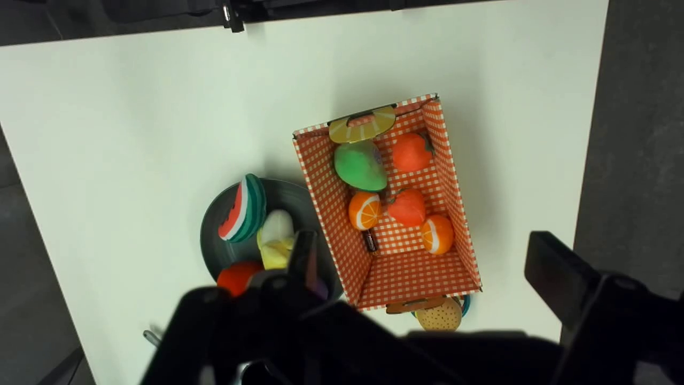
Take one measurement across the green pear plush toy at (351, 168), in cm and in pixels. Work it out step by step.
Actual size ≈ 6.3 cm
Endpoints: (335, 171), (381, 164)
Size in the image = √((381 − 335)² + (171 − 164)²) = 47 px
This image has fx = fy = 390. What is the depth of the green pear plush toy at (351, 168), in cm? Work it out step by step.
Depth = focal length × actual size / size in the image = 390 × 6.3 / 47 = 52.3 cm
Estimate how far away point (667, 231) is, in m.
1.287
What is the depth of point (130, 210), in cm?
68.6
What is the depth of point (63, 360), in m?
1.541
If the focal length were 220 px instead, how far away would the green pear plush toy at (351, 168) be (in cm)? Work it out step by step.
Depth = focal length × actual size / size in the image = 220 × 6.3 / 47 = 29.5 cm
